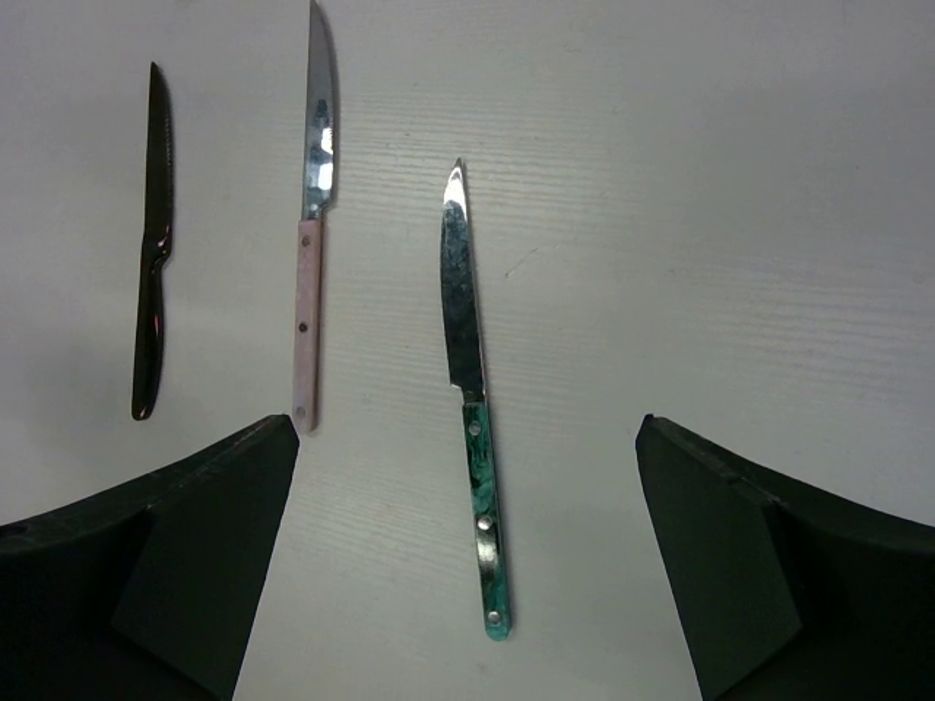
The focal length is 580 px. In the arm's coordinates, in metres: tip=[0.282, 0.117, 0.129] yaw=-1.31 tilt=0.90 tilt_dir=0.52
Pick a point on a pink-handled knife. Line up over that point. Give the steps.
Pink-handled knife: at (319, 102)
Where the gripper would land: (552, 393)
Gap right in the picture ≈ -0.123 m
Gap up in the picture ≈ 0.154 m
Picture right, in the arm's axes = (cos(yaw), sin(yaw)) = (cos(-1.31), sin(-1.31)) = (0.258, -0.966)
Picture up, in the arm's axes = (-sin(yaw), cos(yaw)) = (0.966, 0.258)
Move = gap right × picture right + gap up × picture up = -0.123 × (0.258, -0.966) + 0.154 × (0.966, 0.258) = (0.117, 0.159) m
Goal = tip + move = (0.282, 0.117) + (0.117, 0.159) = (0.399, 0.276) m
Distance to move = √(0.117² + 0.159²) = 0.197 m
Already lined up (within 0.02 m)? 0.197 ≥ 0.02, so no
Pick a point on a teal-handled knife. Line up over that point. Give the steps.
Teal-handled knife: at (459, 300)
Where the gripper would land: (552, 393)
Gap right in the picture ≈ -0.045 m
Gap up in the picture ≈ 0.045 m
Picture right, in the arm's axes = (cos(yaw), sin(yaw)) = (cos(-1.31), sin(-1.31)) = (0.258, -0.966)
Picture up, in the arm's axes = (-sin(yaw), cos(yaw)) = (0.966, 0.258)
Move = gap right × picture right + gap up × picture up = -0.045 × (0.258, -0.966) + 0.045 × (0.966, 0.258) = (0.032, 0.055) m
Goal = tip + move = (0.282, 0.117) + (0.032, 0.055) = (0.314, 0.172) m
Distance to move = √(0.032² + 0.055²) = 0.064 m
Already lined up (within 0.02 m)? 0.064 ≥ 0.02, so no
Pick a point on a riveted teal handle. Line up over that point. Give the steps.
Riveted teal handle: at (488, 532)
Where the gripper would land: (552, 393)
Gap right in the picture ≈ -0.030 m
Gap up in the picture ≈ -0.066 m
Picture right, in the arm's axes = (cos(yaw), sin(yaw)) = (cos(-1.31), sin(-1.31)) = (0.258, -0.966)
Picture up, in the arm's axes = (-sin(yaw), cos(yaw)) = (0.966, 0.258)
Move = gap right × picture right + gap up × picture up = -0.030 × (0.258, -0.966) + (-0.066) × (0.966, 0.258) = (-0.071, 0.012) m
Goal = tip + move = (0.282, 0.117) + (-0.071, 0.012) = (0.211, 0.129) m
Distance to move = √((-0.071)² + 0.012²) = 0.072 m
Already lined up (within 0.02 m)? 0.072 ≥ 0.02, so no
